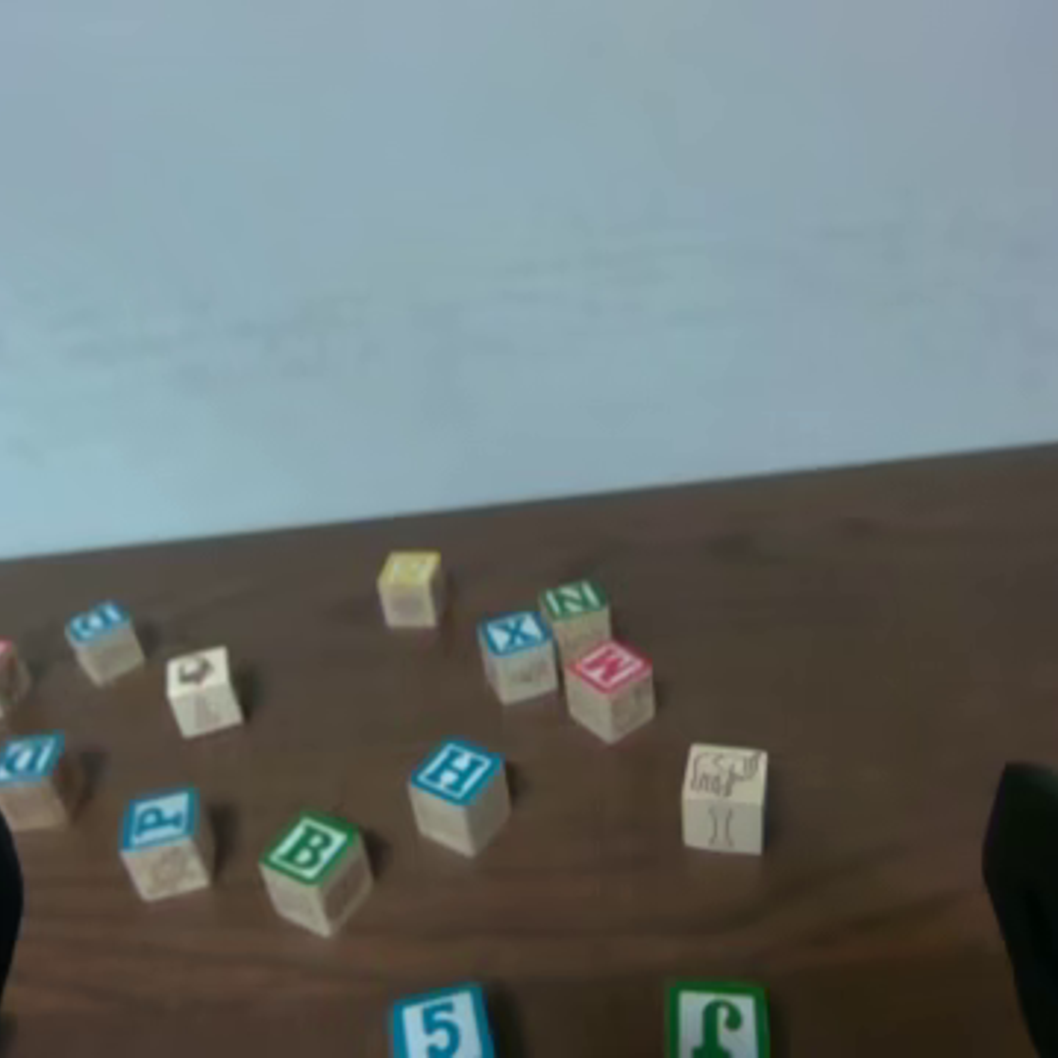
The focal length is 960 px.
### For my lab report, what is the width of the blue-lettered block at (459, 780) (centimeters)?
4.3

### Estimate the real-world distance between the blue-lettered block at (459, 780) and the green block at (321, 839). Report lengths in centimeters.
5.9

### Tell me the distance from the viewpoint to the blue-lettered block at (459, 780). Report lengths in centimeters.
38.9

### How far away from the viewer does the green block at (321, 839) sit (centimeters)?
37.3

